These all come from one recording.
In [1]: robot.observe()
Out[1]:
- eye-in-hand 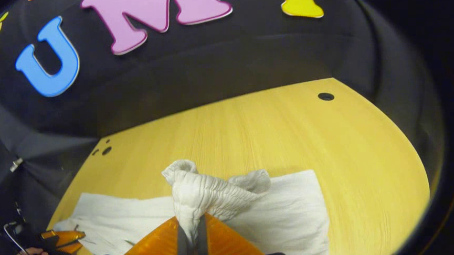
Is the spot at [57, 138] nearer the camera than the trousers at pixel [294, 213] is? nope
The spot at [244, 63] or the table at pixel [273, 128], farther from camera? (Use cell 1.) It would be the spot at [244, 63].
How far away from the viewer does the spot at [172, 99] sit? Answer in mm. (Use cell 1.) Roughly 574 mm from the viewpoint.
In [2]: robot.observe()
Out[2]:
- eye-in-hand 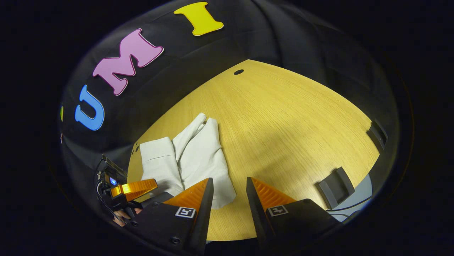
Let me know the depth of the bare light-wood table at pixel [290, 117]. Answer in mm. About 220 mm.
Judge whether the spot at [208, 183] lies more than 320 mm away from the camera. nope
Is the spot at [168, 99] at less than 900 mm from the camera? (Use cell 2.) yep
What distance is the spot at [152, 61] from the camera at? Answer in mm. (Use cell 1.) That's 446 mm.
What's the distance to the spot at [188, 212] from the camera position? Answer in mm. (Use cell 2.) Roughly 62 mm from the viewpoint.
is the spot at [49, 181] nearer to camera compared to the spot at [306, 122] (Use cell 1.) nope
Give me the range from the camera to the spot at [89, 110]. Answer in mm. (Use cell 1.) Estimated at 501 mm.
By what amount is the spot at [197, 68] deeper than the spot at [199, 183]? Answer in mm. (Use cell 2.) By about 375 mm.
